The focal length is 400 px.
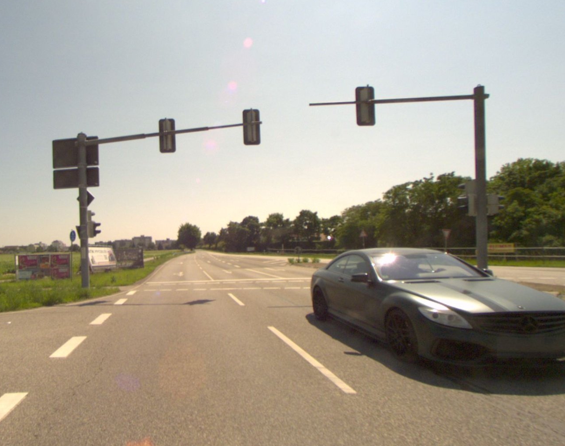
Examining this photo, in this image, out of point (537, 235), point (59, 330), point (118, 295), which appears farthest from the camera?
point (537, 235)

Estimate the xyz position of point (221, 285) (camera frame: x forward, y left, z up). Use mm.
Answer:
(17340, 2831, -2744)

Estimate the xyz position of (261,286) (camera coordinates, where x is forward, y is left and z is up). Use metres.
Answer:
(16.88, 1.08, -2.63)

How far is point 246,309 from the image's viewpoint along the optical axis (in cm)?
1063

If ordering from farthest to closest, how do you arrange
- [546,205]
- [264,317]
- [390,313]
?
[546,205] > [264,317] > [390,313]

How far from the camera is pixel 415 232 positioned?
8580 cm

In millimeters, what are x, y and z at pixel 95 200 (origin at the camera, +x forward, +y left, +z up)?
(15156, 7692, 987)

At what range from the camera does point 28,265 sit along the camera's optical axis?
20.6m

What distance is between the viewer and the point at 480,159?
14.9 m

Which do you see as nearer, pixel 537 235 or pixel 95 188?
pixel 95 188

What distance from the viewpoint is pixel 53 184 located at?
15015 millimetres

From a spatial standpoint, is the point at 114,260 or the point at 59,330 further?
the point at 114,260

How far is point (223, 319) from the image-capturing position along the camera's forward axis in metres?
8.99

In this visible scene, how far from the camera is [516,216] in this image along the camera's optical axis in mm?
67281

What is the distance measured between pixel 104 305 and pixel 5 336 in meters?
4.34

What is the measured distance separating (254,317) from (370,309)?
3556 mm

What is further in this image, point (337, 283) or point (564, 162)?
point (564, 162)

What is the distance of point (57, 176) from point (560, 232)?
6374 centimetres

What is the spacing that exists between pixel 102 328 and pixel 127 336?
1135 mm

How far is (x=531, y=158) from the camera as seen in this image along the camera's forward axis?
8811cm

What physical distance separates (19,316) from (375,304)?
9.06 metres

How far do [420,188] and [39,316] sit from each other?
268 ft

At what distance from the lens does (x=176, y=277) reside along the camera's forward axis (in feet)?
76.3
